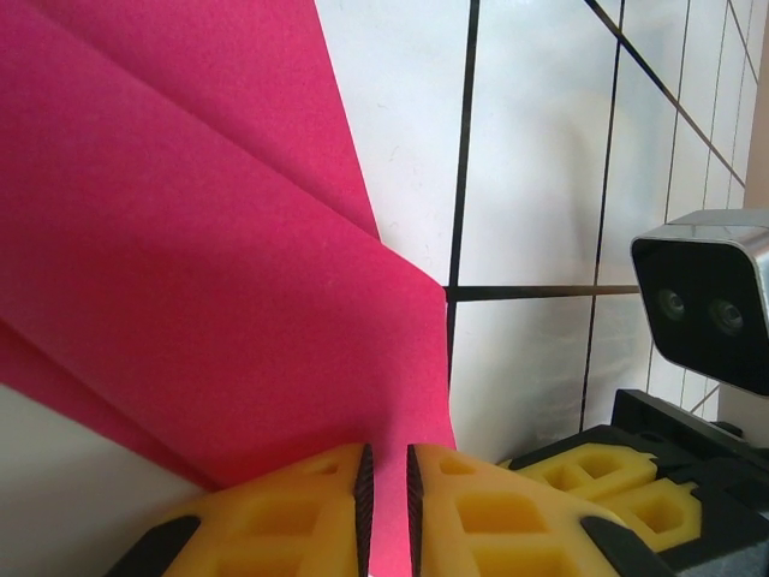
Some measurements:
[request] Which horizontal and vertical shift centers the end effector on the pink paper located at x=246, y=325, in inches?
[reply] left: 0.8 and up: 1.4
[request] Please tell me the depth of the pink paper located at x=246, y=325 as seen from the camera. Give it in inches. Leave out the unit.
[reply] 2.8
